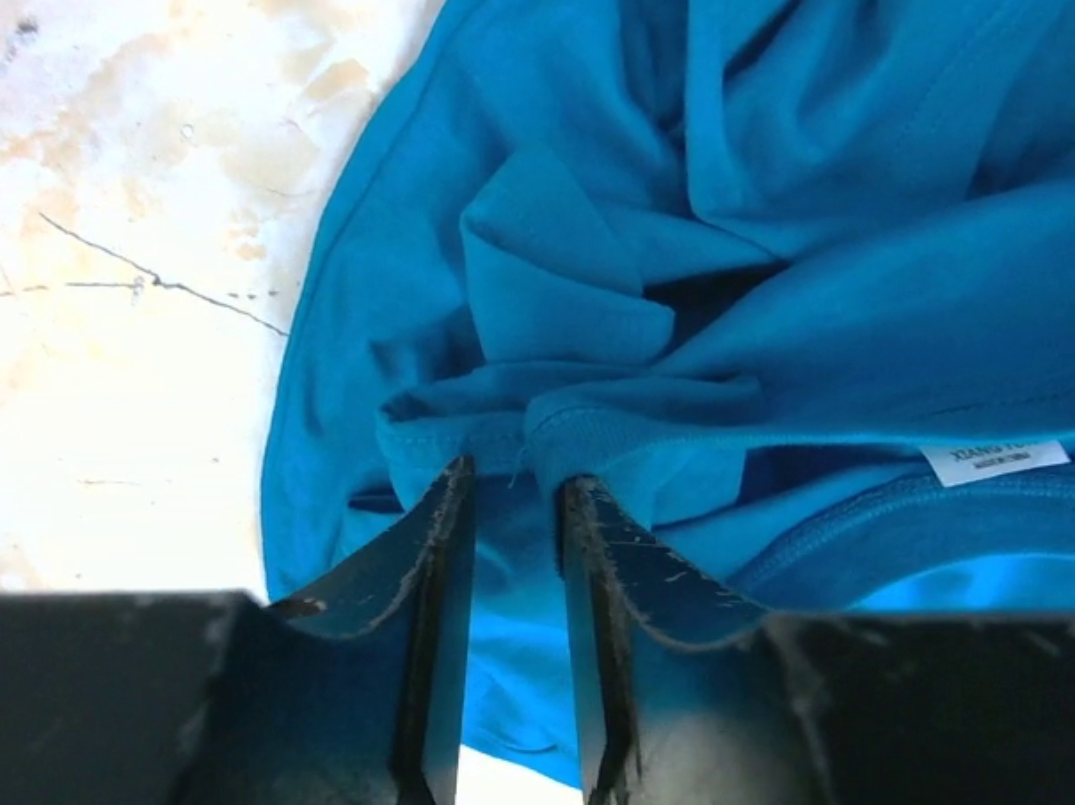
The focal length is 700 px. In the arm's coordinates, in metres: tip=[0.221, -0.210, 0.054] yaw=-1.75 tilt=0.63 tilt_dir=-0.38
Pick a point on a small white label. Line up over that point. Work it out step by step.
Small white label: pixel (981, 461)
Going straight down, the gripper lands at: (520, 479)
Offset right in the image ~ 0.114 m
Offset up in the image ~ -0.004 m
Image right, in the arm's axes = (cos(yaw), sin(yaw)) = (cos(-1.75), sin(-1.75)) = (-0.178, -0.984)
Image up, in the arm's axes = (-sin(yaw), cos(yaw)) = (0.984, -0.178)
Move = offset right * image right + offset up * image up = 0.114 * (-0.178, -0.984) + (-0.004) * (0.984, -0.178) = (-0.024, -0.111) m
Goal = tip + move = (0.221, -0.210) + (-0.024, -0.111) = (0.197, -0.321) m
Length of the move = sqrt((-0.024)**2 + (-0.111)**2) = 0.114 m
Lined up before the move (within 0.02 m)? 0.114 >= 0.02, so no
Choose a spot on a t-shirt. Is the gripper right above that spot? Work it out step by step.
T-shirt: pixel (709, 237)
Going straight down, the gripper lands at: (520, 479)
Offset right in the image ~ 0.047 m
Offset up in the image ~ 0.050 m
Image right, in the arm's axes = (cos(yaw), sin(yaw)) = (cos(-1.75), sin(-1.75)) = (-0.178, -0.984)
Image up, in the arm's axes = (-sin(yaw), cos(yaw)) = (0.984, -0.178)
Move = offset right * image right + offset up * image up = 0.047 * (-0.178, -0.984) + 0.050 * (0.984, -0.178) = (0.041, -0.055) m
Goal = tip + move = (0.221, -0.210) + (0.041, -0.055) = (0.262, -0.265) m
Length of the move = sqrt(0.041**2 + (-0.055)**2) = 0.069 m
Lined up (within 0.02 m)? 0.069 >= 0.02, so no
